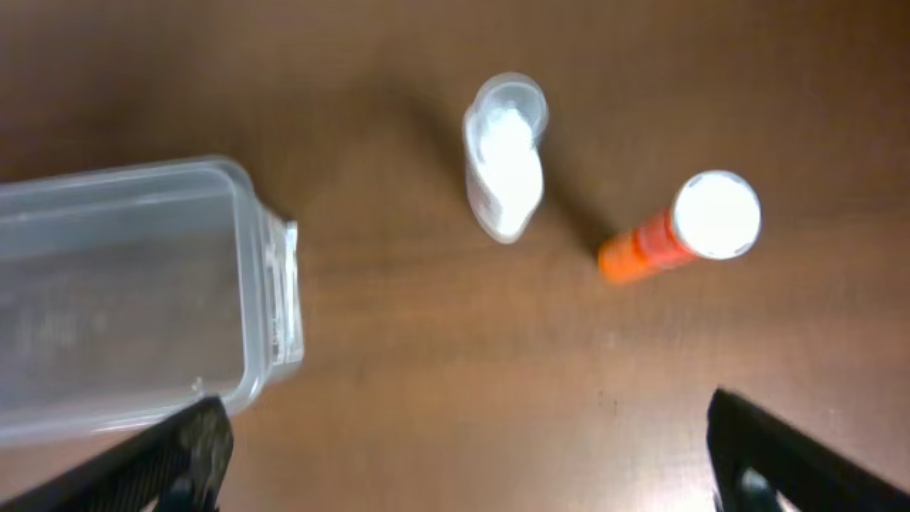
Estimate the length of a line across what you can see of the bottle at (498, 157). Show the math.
Physical span ≈ 3.6 cm
Edges: (467, 157), (538, 157)
Apparent span = 538 − 467 = 71 px
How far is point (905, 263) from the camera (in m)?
0.319
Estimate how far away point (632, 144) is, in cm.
34.1
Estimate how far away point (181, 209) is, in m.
0.343
